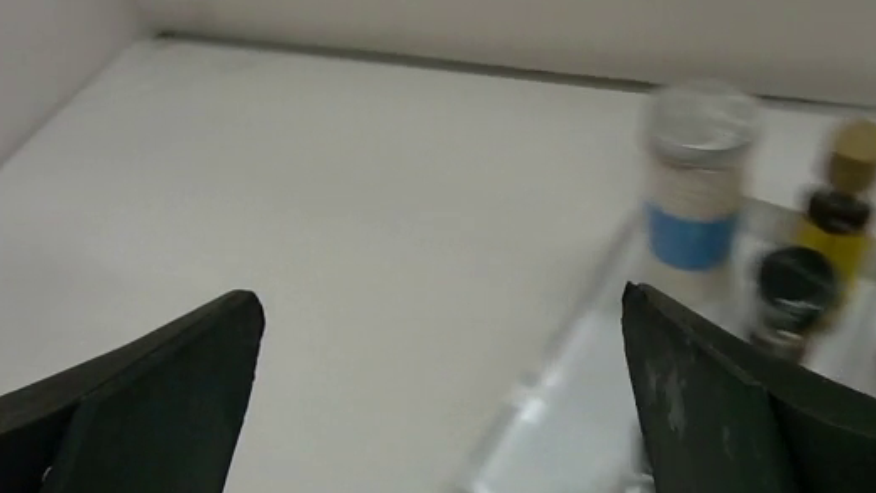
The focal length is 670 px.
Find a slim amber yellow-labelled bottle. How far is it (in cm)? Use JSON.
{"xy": [839, 211], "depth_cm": 33.1}
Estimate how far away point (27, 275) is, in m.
0.592
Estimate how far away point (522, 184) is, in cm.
53.7
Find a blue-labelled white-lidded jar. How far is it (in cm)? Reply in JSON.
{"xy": [701, 125], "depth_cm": 33.3}
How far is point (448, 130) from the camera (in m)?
0.597
